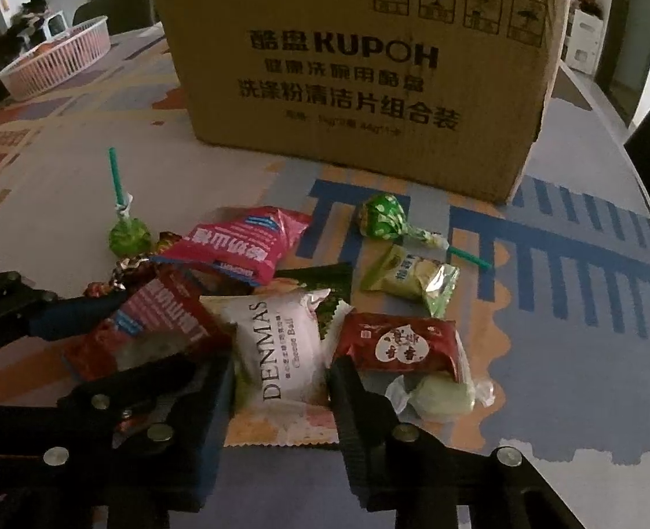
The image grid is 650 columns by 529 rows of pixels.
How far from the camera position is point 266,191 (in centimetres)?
22.5

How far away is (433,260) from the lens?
17.1cm

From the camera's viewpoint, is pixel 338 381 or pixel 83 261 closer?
pixel 338 381

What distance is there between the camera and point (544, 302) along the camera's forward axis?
170 millimetres

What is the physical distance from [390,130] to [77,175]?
10.47 inches

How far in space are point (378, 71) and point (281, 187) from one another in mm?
97

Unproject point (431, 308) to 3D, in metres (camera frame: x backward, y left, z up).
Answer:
(-0.160, -0.050, -0.020)

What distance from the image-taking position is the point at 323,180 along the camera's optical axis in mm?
229

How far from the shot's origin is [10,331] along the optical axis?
0.361 feet

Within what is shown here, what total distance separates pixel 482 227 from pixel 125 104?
385 mm

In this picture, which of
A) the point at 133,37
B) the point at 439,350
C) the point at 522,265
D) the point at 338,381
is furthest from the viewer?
the point at 133,37

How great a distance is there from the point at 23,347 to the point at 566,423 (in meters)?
0.303

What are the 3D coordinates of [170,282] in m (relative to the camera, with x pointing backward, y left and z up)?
(-0.160, 0.073, -0.009)

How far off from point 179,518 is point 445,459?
0.376 ft

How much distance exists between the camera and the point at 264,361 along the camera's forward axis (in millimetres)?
110

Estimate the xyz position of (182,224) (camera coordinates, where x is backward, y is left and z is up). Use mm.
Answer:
(-211, 89, 26)

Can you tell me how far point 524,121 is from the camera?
157 mm

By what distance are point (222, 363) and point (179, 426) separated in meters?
0.034

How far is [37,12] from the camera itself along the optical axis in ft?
3.866

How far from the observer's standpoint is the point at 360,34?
0.503ft

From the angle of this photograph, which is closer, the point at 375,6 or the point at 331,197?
the point at 375,6

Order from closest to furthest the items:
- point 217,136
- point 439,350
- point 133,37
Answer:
1. point 439,350
2. point 217,136
3. point 133,37
